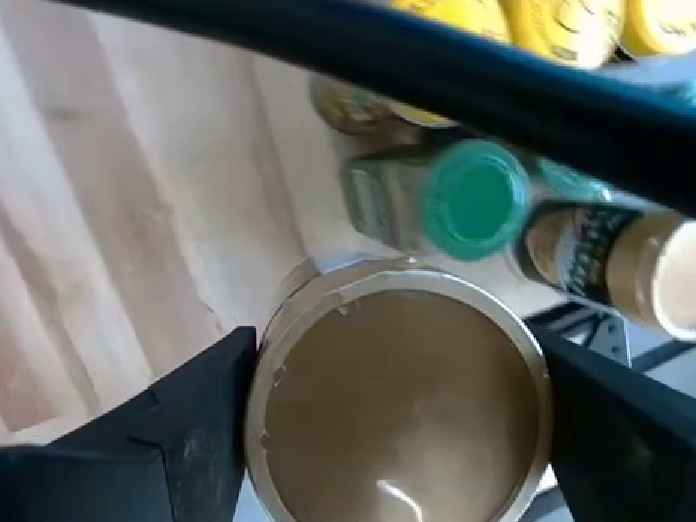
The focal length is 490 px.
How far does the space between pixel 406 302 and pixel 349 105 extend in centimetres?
15.8

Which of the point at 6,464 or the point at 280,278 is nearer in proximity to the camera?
the point at 6,464

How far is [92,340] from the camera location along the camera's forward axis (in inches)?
11.53

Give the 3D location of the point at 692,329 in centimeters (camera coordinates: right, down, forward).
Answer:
(15.6, 3.1, 21.7)

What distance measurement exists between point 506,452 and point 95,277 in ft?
0.877

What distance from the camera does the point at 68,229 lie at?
27.8 cm

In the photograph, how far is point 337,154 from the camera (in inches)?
10.58

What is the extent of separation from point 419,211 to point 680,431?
0.126 m

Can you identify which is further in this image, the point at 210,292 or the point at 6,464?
the point at 210,292

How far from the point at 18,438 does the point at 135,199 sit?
6.45 inches

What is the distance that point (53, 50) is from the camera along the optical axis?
0.849 ft

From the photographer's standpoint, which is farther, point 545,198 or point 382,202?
point 545,198

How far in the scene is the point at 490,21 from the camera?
0.166 metres

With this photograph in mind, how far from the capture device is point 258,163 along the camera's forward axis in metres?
0.302

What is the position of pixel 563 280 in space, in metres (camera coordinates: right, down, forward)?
(0.116, 0.011, 0.261)

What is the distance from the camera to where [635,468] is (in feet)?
0.221

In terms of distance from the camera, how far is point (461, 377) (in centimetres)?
9.2

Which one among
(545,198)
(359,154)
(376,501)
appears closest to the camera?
(376,501)

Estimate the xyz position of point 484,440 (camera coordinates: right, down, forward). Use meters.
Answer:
(0.026, 0.035, 0.093)

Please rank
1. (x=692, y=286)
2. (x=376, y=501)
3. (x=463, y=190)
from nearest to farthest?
(x=376, y=501) → (x=463, y=190) → (x=692, y=286)

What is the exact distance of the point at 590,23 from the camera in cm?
17.7

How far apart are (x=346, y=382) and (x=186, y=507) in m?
0.035
